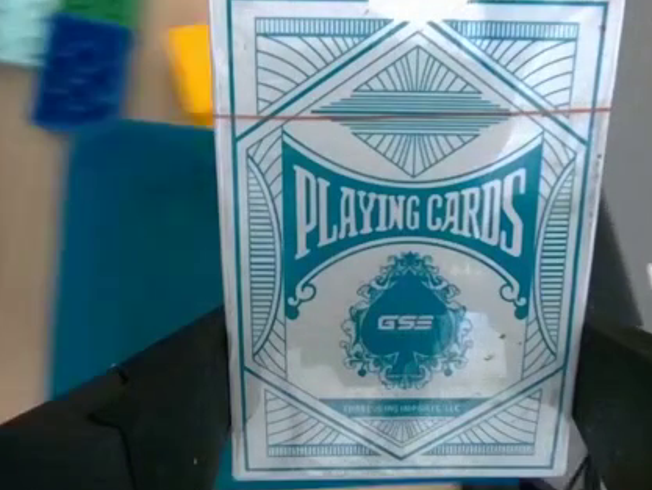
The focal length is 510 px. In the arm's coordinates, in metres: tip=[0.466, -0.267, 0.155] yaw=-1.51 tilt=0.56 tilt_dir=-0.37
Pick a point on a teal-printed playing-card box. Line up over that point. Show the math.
Teal-printed playing-card box: pixel (415, 232)
Where the gripper would land: (395, 320)
Gap right in the image ≈ -0.005 m (measured parallel to the ground, though from here the point appears right of the landing spot)
Gap up in the image ≈ 0.015 m
Image right, in the arm's axes = (cos(yaw), sin(yaw)) = (cos(-1.51), sin(-1.51)) = (0.061, -0.998)
Image up, in the arm's axes = (-sin(yaw), cos(yaw)) = (0.998, 0.061)
Move = gap right * image right + gap up * image up = -0.005 * (0.061, -0.998) + 0.015 * (0.998, 0.061) = (0.015, 0.006) m
Goal = tip + move = (0.466, -0.267) + (0.015, 0.006) = (0.481, -0.261) m
Length of the move = sqrt(0.015^2 + 0.006^2) = 0.016 m
Lined up before moving (within 0.02 m)? 0.016 < 0.02, so yes
